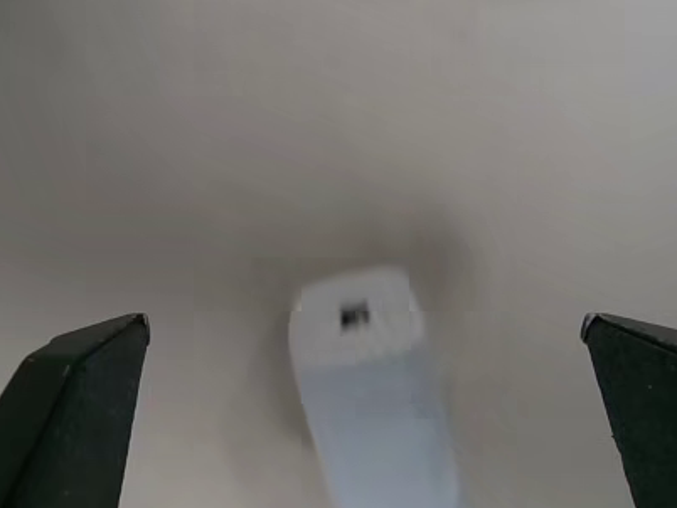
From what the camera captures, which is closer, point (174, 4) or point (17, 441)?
point (17, 441)

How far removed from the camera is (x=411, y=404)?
0.327ft

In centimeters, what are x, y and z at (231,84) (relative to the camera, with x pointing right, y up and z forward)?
(-1.8, 2.9, 11.3)

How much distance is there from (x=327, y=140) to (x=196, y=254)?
0.104 feet

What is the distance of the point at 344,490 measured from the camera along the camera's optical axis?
0.345 ft

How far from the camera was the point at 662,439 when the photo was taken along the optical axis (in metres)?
0.084

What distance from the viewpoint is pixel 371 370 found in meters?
0.098

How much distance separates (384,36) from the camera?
112 millimetres

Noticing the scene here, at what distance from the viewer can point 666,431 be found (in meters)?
0.083

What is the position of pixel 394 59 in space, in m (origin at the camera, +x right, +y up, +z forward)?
(0.009, 0.032, 0.113)

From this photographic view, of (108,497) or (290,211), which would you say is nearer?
(108,497)

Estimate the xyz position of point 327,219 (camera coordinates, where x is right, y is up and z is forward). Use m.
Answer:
(-0.002, 0.006, 0.122)

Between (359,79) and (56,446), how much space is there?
0.076m

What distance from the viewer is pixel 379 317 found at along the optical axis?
0.104 meters

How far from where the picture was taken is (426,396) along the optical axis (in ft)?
0.330

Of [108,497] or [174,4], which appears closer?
[108,497]

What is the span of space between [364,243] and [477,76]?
0.035m

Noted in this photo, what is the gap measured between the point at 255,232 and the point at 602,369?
62 mm

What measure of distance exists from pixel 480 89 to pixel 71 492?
8.9 cm

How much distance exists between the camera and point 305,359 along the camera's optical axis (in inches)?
3.89
